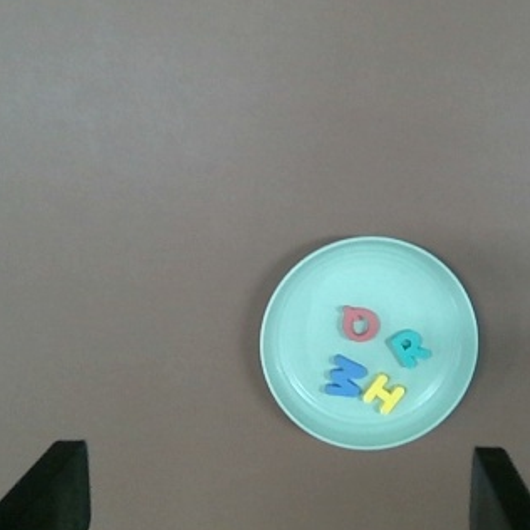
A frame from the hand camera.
How much is the width of the pale mint green plate? Tell me briefly.
Answer: My estimate is 20 cm.
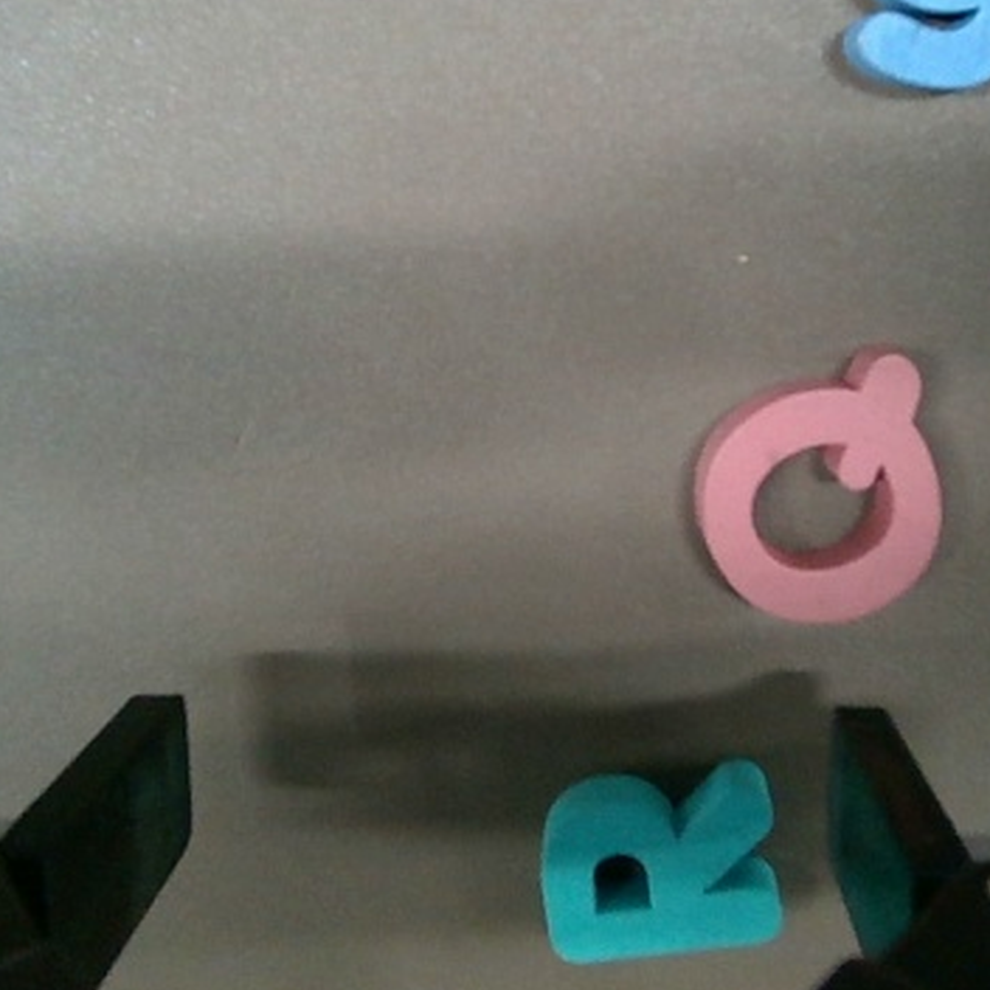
How much is the width of the small pink letter? Tell me briefly.
Answer: My estimate is 3 cm.
